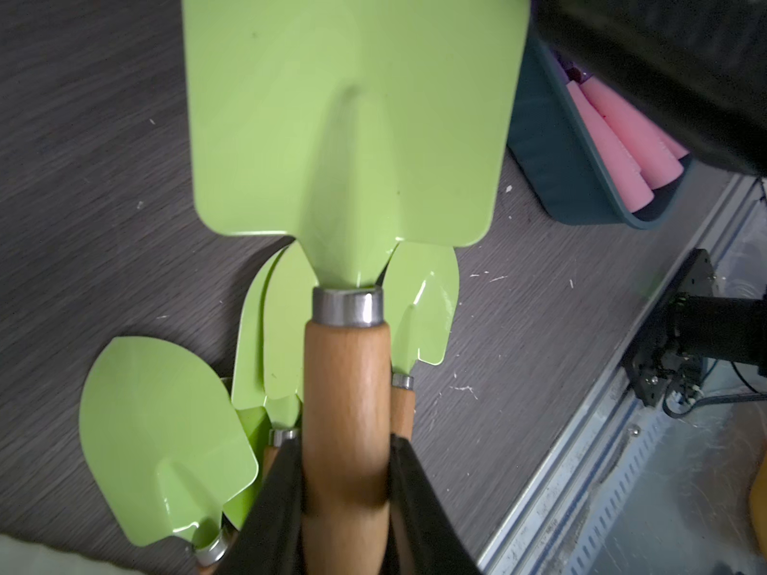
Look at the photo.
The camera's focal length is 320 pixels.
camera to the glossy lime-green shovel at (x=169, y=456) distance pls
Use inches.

That's 6 inches.

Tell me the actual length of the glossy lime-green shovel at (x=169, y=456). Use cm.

close to 11 centimetres

